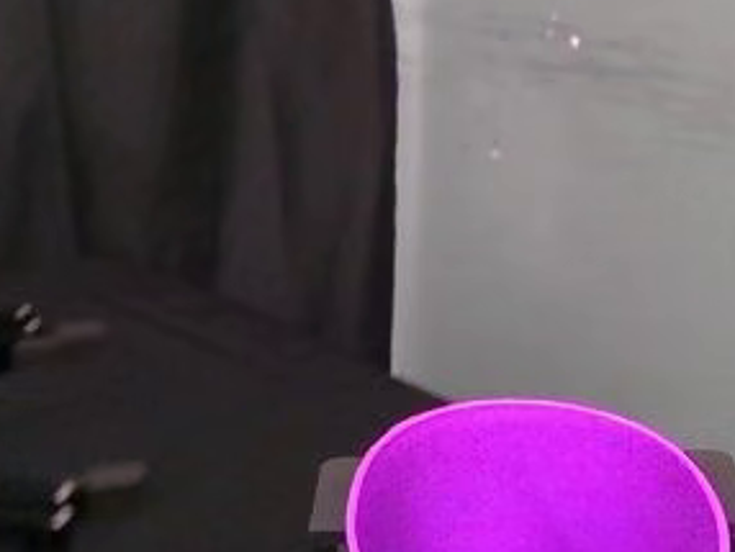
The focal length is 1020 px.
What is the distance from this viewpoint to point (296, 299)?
98.6cm

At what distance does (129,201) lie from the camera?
88.9 cm

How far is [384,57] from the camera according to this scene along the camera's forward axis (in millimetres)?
942

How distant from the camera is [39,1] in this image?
0.785m

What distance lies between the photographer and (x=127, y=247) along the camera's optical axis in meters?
0.903

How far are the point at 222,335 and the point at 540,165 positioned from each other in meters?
0.337

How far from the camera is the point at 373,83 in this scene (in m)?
0.941

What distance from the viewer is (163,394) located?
64.2cm

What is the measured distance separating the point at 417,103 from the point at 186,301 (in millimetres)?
333

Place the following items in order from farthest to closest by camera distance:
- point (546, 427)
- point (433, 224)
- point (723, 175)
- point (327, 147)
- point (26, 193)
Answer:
1. point (433, 224)
2. point (327, 147)
3. point (26, 193)
4. point (723, 175)
5. point (546, 427)

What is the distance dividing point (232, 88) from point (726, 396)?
1.640ft

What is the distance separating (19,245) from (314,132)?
0.275m

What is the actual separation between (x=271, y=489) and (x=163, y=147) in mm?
433

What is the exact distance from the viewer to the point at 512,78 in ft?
2.937

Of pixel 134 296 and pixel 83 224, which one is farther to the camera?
pixel 83 224

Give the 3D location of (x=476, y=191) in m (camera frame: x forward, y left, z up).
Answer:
(0.963, -0.105, 0.082)

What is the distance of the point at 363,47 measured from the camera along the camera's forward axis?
3.045 ft

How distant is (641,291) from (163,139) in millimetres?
430

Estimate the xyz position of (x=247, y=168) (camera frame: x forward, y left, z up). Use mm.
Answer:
(940, 109, 101)

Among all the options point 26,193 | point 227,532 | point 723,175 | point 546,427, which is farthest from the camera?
point 26,193

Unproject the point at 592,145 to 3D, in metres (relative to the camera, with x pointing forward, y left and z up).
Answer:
(0.848, -0.192, 0.112)

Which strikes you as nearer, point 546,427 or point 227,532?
point 546,427

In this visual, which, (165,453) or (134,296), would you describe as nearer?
(165,453)
